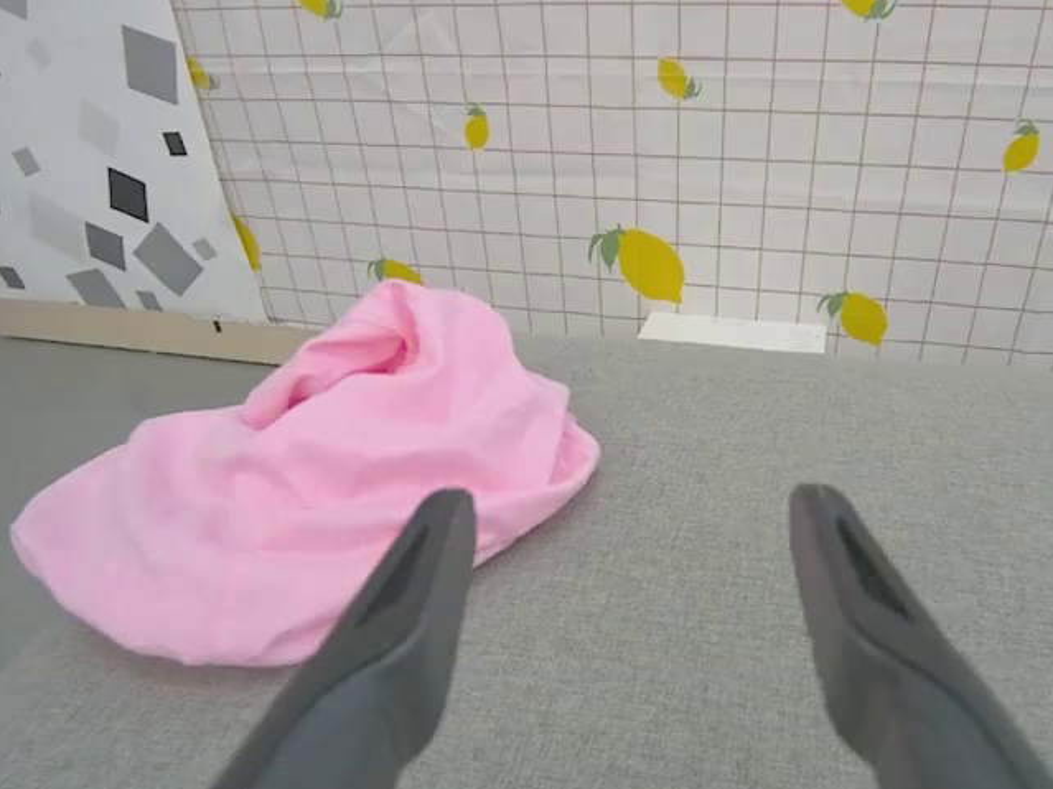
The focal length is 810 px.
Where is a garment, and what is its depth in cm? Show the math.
Position in the image: (205, 539)
Opposite edges: (87, 624), (522, 369)
Size in the image = sqrt((522 - 87)**2 + (624 - 369)**2) = 504 px
Actual size ~ 18.8 cm
Depth = focal length * actual size / size in the image = 810 * 18.8 / 504 = 30.2 cm
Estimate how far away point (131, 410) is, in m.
1.174
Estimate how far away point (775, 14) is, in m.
0.804
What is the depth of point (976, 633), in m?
0.280
